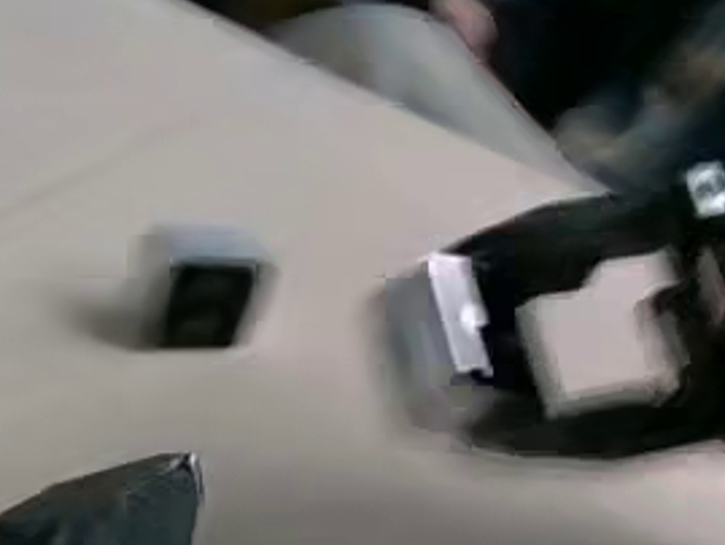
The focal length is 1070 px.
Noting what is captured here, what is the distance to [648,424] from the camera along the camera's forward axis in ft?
0.826

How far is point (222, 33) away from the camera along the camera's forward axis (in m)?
0.769

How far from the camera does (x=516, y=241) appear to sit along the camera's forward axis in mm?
259

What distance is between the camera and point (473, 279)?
0.253 metres

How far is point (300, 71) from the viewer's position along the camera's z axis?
766mm

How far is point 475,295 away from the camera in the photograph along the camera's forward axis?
0.252 metres

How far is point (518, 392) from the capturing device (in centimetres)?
25.2

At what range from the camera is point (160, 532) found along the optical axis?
0.091 metres

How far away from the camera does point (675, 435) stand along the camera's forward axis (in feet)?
0.827

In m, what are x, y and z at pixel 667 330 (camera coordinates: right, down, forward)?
(0.079, 0.015, 0.269)

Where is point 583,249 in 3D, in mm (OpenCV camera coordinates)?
(54, -6, 259)

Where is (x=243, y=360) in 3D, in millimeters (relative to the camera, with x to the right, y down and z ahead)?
(-42, 32, 389)
